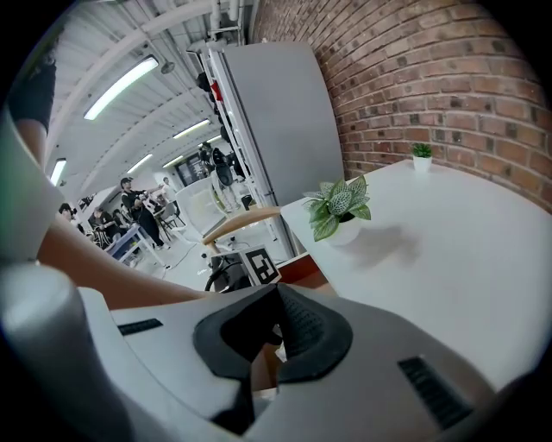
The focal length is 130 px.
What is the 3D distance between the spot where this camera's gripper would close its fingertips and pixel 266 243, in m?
1.436

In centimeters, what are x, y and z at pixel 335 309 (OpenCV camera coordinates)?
(3.5, 5.4, 6.6)

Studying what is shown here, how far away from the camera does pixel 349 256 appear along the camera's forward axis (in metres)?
0.154

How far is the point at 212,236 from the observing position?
0.504 m

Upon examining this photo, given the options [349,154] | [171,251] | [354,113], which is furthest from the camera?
[171,251]

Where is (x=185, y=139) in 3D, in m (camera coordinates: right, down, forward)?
(-3.001, -2.677, 3.372)

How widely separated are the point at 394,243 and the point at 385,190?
0.607 ft

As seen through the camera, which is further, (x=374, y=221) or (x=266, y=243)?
(x=266, y=243)

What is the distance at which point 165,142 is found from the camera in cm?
316.0

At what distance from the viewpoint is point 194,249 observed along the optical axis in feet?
6.594

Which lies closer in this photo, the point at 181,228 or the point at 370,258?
the point at 370,258

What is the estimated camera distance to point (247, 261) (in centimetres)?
16.6

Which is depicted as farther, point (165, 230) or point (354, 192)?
point (165, 230)

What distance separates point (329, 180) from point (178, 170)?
16.525 feet

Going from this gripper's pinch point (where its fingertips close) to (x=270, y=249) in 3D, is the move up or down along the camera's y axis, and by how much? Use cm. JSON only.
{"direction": "down", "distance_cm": 26.2}

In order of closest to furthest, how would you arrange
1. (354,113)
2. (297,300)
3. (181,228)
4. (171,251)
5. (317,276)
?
(297,300) → (317,276) → (354,113) → (181,228) → (171,251)

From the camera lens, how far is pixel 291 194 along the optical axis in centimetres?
75.0

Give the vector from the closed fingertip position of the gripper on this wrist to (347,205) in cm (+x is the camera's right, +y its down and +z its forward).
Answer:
(8.5, -7.0, 2.9)

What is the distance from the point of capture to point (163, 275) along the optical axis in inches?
65.52

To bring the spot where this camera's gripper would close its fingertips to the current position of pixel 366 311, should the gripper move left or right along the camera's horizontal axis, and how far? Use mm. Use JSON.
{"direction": "right", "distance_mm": 61}

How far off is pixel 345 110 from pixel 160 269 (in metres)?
3.210

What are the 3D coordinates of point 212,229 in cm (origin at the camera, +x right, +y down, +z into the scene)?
(-69.9, 9.3, 133.0)

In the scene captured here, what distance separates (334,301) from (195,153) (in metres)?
5.153

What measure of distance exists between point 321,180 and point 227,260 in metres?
0.739

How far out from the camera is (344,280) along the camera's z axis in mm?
131

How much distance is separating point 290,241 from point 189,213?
0.996m

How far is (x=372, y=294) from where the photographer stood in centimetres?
10.5
